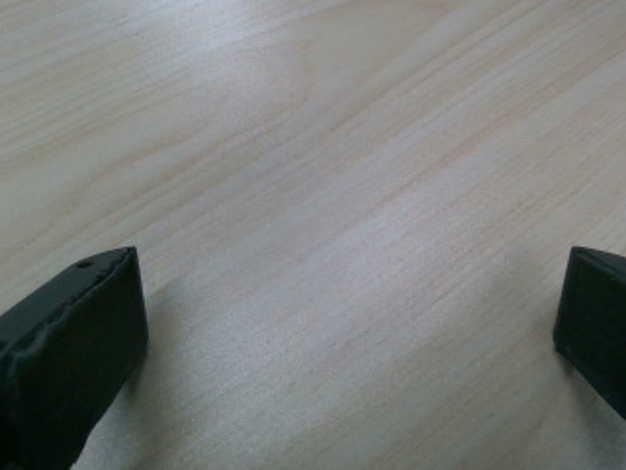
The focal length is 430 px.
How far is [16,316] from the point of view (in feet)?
0.20

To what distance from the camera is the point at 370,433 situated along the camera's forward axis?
0.09 meters

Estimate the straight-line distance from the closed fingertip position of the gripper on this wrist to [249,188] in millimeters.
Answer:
33

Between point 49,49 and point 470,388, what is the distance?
0.17 metres

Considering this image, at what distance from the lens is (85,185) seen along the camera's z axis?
0.12 meters

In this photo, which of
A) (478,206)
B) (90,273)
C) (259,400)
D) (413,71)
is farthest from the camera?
(413,71)

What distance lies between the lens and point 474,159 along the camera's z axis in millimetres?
124

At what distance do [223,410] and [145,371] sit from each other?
0.067 ft

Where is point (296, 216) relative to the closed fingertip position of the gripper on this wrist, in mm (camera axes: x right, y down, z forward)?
(-13, -13, 1)

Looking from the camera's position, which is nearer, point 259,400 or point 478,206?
point 259,400

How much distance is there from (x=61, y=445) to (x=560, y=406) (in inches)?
3.85

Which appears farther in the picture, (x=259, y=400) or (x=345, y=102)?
(x=345, y=102)

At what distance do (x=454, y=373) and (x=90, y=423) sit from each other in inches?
2.93

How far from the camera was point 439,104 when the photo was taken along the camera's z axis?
133mm

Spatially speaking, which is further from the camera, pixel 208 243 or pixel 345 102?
pixel 345 102

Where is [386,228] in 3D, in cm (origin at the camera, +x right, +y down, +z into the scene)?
(1.9, -0.2, 11.4)

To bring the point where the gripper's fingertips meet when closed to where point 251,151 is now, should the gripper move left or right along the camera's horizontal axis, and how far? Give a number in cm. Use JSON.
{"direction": "left", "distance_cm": 2.6}

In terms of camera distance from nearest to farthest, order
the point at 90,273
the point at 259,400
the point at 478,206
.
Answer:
the point at 90,273
the point at 259,400
the point at 478,206

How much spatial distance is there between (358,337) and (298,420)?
0.02 m

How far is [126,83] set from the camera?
0.447 ft

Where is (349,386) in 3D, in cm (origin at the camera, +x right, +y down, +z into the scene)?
(0.8, 3.4, 9.6)

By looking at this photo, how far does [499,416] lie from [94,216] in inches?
4.40

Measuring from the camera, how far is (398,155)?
4.90 inches

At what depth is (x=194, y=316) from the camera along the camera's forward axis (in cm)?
10.2

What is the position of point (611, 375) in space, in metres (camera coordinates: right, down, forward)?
(0.053, 0.025, 0.075)

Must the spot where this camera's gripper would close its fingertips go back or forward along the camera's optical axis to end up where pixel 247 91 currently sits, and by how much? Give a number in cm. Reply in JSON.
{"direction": "forward", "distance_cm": 2.2}

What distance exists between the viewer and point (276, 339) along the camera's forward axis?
10.0 cm
